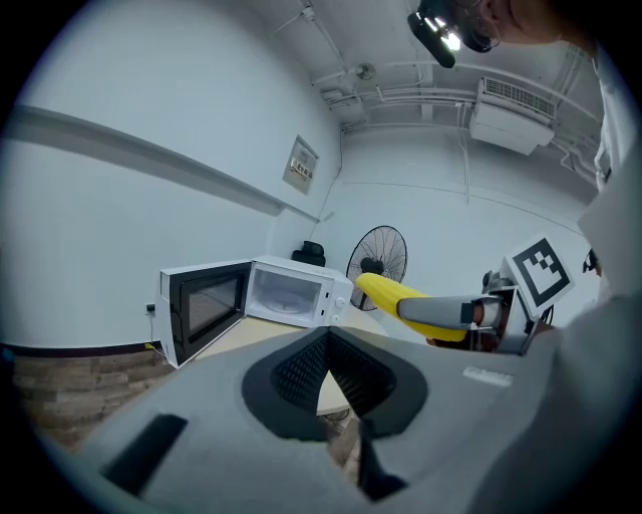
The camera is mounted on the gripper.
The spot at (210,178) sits 37.2 in from the camera.
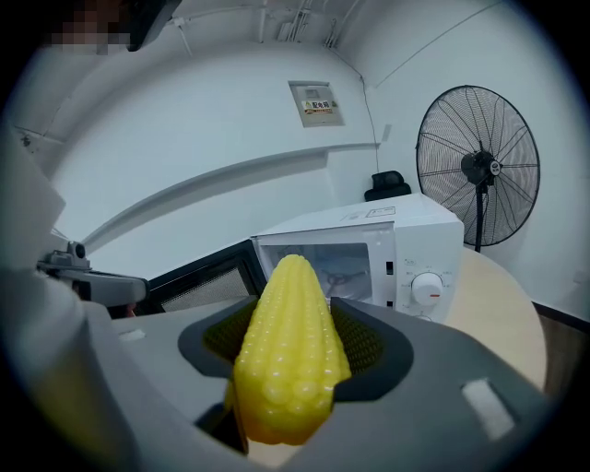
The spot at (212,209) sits 42.1 in from the camera.
